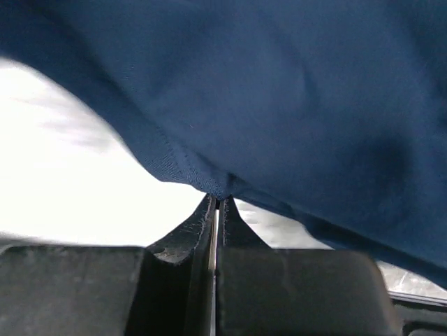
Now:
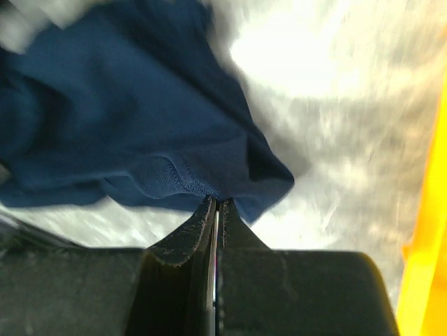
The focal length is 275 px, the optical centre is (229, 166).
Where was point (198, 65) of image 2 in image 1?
out of view
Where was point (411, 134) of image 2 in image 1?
out of view
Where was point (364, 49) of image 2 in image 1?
out of view
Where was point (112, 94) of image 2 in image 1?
out of view
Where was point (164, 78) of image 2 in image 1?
out of view
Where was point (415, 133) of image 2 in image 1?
out of view
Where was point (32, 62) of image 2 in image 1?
out of view
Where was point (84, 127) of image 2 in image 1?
out of view
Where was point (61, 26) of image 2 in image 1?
out of view
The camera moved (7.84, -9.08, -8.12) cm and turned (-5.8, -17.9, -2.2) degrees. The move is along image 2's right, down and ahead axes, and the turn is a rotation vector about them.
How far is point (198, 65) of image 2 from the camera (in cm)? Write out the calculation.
Same point in image 1: out of view, so can't triangulate
Depth by eye: about 22.6 cm
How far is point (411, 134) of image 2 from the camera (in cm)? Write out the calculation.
Same point in image 1: out of view, so can't triangulate
Depth by eye: about 19.4 cm
